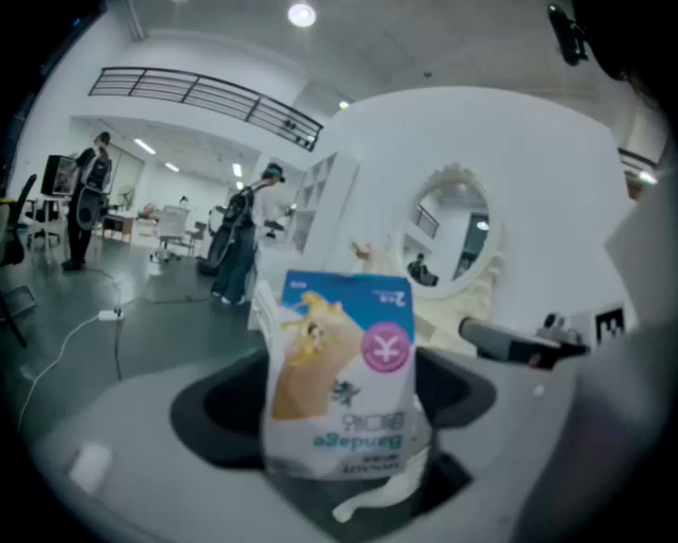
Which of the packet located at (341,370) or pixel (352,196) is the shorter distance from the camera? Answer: the packet located at (341,370)
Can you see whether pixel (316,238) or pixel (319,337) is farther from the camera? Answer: pixel (316,238)
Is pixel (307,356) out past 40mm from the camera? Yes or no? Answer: yes
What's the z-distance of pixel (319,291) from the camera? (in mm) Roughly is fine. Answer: around 101mm
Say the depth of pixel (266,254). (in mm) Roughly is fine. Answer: around 1245mm
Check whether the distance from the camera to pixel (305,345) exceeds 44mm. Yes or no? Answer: yes
